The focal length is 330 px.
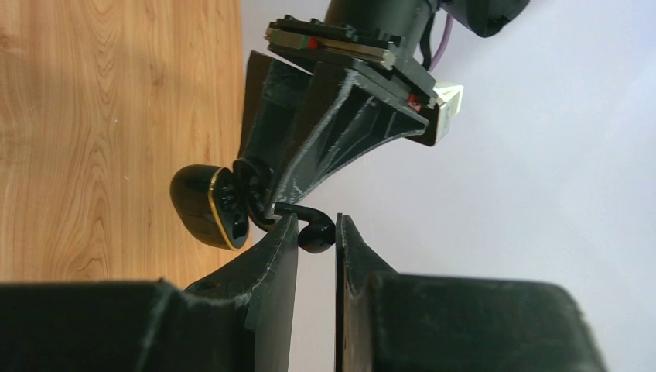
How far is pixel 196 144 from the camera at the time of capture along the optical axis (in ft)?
1.675

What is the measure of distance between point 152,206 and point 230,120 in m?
0.253

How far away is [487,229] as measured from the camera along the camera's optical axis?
21.54 inches

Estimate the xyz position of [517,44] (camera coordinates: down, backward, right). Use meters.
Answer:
(-0.237, -0.558, 0.327)

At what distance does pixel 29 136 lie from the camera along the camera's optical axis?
0.283 metres

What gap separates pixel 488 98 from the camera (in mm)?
564

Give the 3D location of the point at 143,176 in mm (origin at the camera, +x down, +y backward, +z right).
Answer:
(-10, -402, -220)

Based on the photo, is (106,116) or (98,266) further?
(106,116)

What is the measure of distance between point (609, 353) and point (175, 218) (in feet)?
2.155

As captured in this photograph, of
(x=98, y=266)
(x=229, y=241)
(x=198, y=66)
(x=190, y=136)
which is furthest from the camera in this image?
(x=198, y=66)

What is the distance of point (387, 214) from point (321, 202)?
123 millimetres

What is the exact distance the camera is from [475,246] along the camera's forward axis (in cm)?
55.0

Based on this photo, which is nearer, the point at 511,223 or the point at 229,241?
the point at 229,241

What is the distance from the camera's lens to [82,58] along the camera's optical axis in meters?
0.337

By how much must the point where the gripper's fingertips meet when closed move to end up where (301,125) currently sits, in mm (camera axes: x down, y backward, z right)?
(-46, -8, -5)

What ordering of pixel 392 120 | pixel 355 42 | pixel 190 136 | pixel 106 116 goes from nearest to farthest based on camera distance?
pixel 355 42 < pixel 392 120 < pixel 106 116 < pixel 190 136

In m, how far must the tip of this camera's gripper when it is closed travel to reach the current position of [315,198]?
0.479

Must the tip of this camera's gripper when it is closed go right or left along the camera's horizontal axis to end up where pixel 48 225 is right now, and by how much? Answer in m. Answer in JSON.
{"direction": "left", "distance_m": 0.238}

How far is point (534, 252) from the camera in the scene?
527mm

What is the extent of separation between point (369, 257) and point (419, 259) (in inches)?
20.12

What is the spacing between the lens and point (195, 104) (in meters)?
0.518

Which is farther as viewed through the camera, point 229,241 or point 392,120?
point 392,120

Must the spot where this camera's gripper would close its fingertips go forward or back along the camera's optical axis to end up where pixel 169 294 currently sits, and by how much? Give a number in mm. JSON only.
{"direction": "back", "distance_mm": 113}

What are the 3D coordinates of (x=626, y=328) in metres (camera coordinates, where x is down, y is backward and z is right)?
(0.212, -0.486, 0.446)

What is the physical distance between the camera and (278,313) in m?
0.088

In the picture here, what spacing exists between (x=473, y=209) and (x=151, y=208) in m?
0.486

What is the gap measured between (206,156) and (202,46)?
0.186 m
